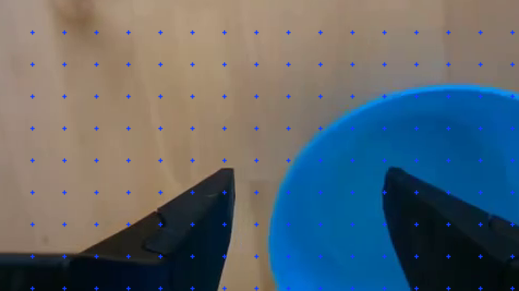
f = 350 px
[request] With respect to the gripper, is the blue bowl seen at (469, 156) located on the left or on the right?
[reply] I'd say right.
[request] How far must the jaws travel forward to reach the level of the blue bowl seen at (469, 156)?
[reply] Still 0.04 m.
